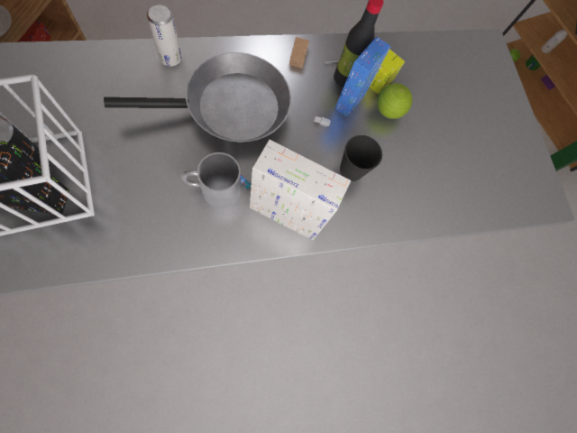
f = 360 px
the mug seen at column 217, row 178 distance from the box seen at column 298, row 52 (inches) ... 15.4
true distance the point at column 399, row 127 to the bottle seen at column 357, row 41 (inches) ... 9.4
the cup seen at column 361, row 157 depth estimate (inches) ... 33.4
